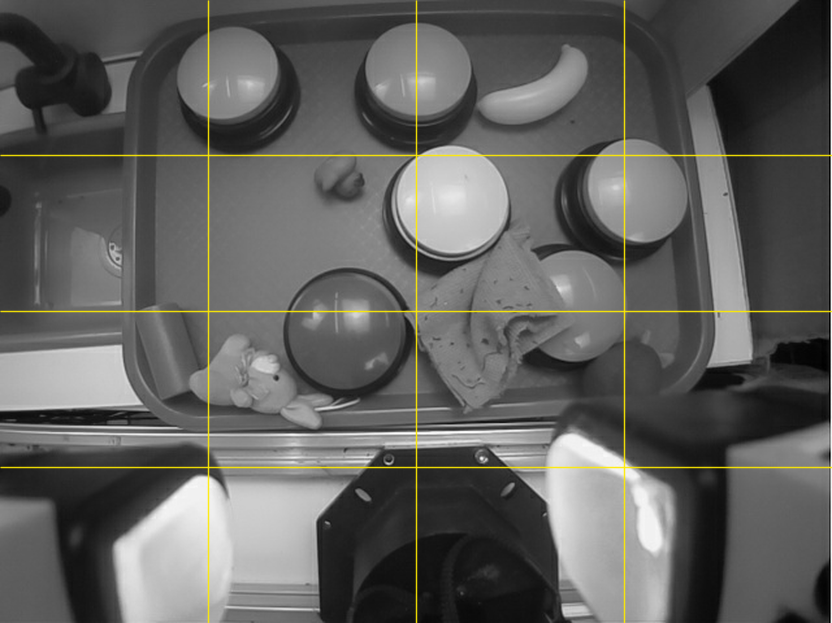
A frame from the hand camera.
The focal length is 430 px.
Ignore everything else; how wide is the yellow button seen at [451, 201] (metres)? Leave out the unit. 0.075
